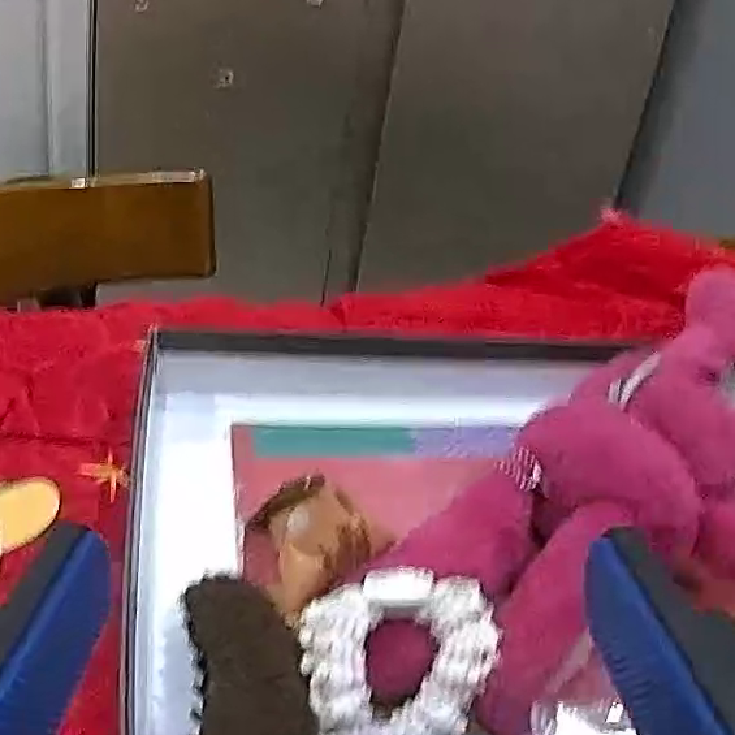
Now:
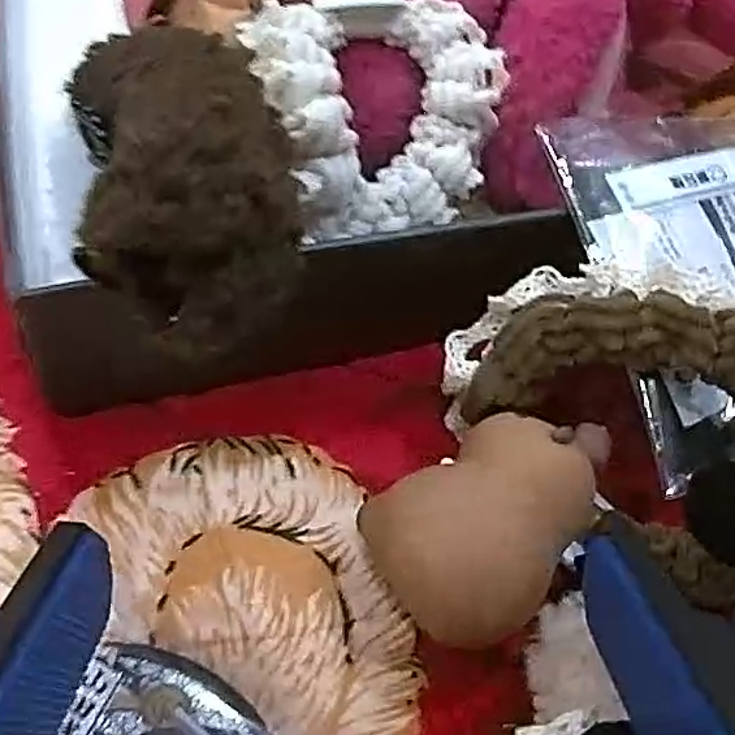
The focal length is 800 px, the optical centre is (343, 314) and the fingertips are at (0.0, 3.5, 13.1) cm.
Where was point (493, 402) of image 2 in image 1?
out of view
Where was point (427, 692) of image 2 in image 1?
out of view
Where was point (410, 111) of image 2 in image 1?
[420, 677]
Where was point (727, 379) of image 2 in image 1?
out of view
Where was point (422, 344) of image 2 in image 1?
out of view
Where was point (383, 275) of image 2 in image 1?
out of view
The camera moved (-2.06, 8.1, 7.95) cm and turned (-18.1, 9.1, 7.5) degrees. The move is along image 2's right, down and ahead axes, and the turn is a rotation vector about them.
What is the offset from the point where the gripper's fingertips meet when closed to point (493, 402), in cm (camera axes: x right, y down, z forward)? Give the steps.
In image 1: out of view, so can't triangulate
Depth ≈ 15.0 cm
Right of the camera = (x - centre x) · depth / focal length = (493 - 343) · 15.0 / 800 = 2.8 cm
Down from the camera = (y - centre y) · depth / focal length = (402 - 314) · 15.0 / 800 = 1.6 cm
Offset = (right, down, depth) - fingertips = (2.8, 1.6, 15.0) - (0.0, 3.5, 13.1) = (2.8, -1.9, 1.9) cm
Would the fingertips close on that exact spot? no
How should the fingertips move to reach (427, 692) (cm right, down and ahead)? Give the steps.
In image 1: out of view, so can't triangulate
Depth ≈ 13.3 cm
Right of the camera ≈ 1.5 cm
Down from the camera ≈ 6.9 cm
Offset = (right, down, depth) - fingertips = (1.5, 6.9, 13.3) - (0.0, 3.5, 13.1) = (1.5, 3.4, 0.2) cm
Would the fingertips close on that exact spot? no
